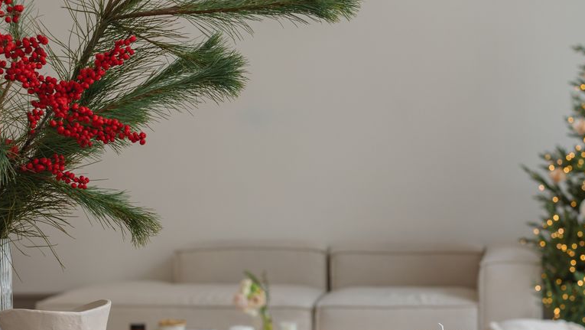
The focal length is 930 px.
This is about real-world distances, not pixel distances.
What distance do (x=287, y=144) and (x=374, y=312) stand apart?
1.55 m

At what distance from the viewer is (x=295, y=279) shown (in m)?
5.89

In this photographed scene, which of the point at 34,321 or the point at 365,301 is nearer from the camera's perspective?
the point at 34,321

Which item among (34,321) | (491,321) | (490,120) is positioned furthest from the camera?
(490,120)

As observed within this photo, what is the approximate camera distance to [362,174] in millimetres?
6147

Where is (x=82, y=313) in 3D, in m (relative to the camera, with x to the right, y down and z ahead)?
(-0.22, 0.16, 0.97)

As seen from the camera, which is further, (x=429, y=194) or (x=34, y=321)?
(x=429, y=194)

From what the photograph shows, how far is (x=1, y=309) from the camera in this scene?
1.06 m

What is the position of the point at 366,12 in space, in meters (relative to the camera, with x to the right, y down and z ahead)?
(0.48, -0.99, 6.11)

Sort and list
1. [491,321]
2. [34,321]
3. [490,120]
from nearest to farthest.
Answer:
[34,321]
[491,321]
[490,120]

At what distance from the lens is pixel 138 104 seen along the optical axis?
109 cm

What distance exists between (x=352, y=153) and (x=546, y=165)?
1232mm

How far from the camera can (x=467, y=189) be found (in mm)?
6071

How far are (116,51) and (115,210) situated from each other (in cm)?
18

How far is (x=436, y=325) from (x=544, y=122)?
1687 millimetres

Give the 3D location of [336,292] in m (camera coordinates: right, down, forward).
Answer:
(0.26, 0.75, 5.46)

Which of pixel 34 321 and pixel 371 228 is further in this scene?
pixel 371 228

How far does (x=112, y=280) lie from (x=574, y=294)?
119 inches

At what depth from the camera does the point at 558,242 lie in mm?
5028

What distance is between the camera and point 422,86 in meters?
6.09

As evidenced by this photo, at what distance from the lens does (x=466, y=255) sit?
579cm

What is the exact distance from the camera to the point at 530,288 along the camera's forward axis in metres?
4.93

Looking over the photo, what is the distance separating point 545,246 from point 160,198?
2563 mm
